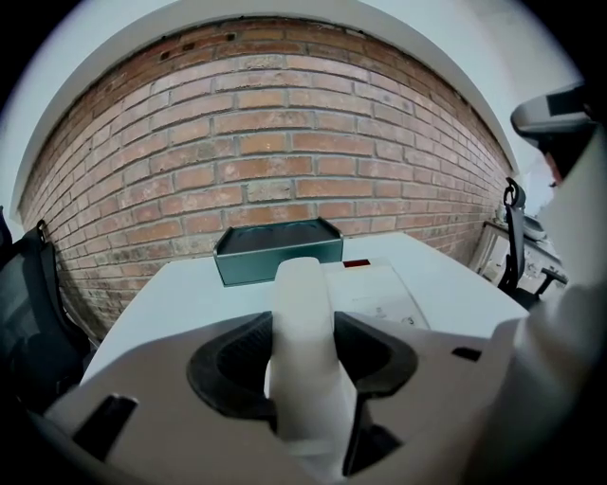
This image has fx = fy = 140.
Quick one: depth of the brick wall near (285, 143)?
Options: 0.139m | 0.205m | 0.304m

0.304m

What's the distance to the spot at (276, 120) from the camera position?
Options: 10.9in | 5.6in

10.9in

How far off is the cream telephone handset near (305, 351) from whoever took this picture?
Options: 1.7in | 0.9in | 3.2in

3.2in

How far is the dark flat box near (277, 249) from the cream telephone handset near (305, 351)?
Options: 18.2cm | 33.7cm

18.2cm

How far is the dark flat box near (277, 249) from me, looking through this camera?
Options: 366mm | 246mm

246mm

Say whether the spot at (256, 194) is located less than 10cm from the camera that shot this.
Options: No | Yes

No

